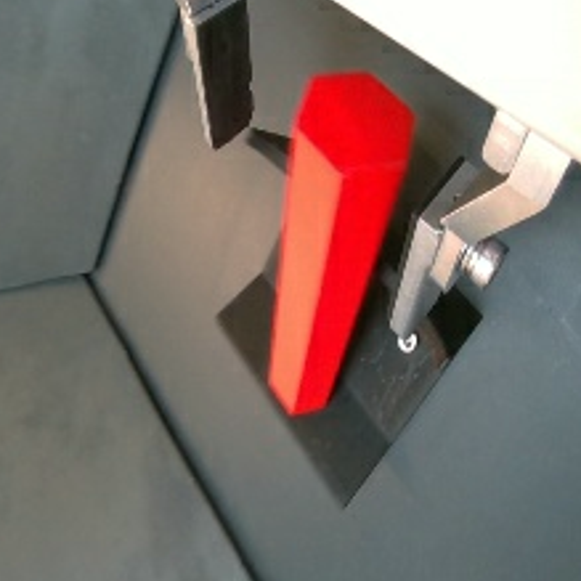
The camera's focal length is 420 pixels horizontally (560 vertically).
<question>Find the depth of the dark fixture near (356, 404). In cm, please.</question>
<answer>25.5 centimetres</answer>
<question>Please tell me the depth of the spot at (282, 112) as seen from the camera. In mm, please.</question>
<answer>275 millimetres</answer>
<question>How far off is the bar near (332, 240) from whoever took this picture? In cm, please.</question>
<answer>14.3 centimetres</answer>
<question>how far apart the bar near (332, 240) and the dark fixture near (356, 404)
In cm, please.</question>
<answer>13.2 centimetres</answer>
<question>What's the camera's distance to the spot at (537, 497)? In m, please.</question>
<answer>0.212 metres</answer>
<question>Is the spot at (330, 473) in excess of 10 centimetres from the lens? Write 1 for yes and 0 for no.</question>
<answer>1</answer>
